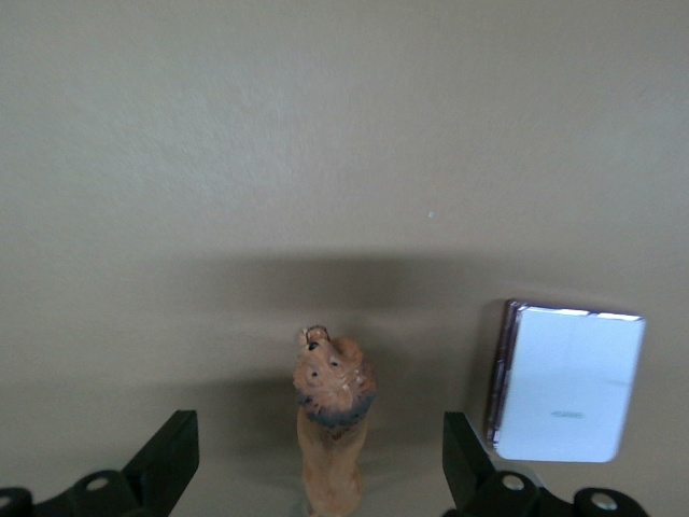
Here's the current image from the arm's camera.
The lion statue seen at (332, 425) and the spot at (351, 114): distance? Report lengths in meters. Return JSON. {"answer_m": 0.14}
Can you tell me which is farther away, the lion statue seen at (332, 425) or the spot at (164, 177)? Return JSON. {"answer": "spot at (164, 177)"}
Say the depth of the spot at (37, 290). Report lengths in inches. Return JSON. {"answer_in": 8}
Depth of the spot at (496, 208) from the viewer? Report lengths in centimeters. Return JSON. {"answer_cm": 22}
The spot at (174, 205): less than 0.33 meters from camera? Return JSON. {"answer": true}
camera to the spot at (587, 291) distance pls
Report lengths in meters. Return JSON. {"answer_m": 0.23}
